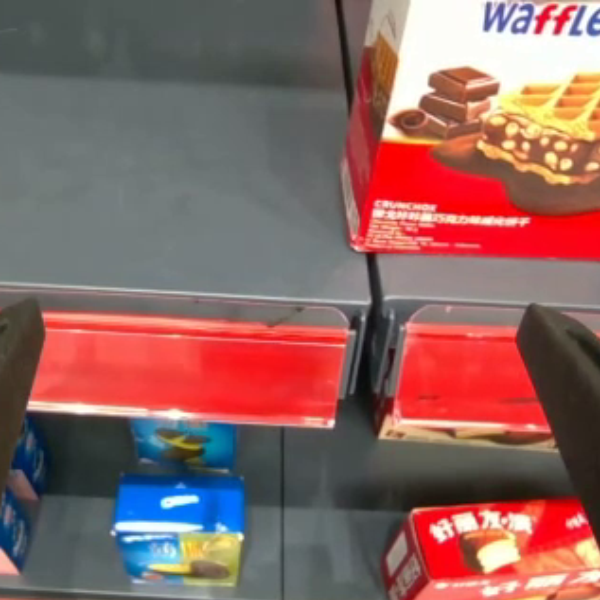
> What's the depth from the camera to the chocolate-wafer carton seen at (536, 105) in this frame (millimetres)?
182 millimetres, roughly.
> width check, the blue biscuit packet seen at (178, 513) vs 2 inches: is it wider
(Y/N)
Y
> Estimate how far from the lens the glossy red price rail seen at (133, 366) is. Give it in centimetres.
About 22.3 centimetres from the camera.
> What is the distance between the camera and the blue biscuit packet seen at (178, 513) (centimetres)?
Close to 46.3 centimetres.
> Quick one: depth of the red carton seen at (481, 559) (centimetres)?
46.5 centimetres from the camera.
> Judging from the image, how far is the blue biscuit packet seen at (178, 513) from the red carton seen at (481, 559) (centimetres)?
Approximately 23.2 centimetres.
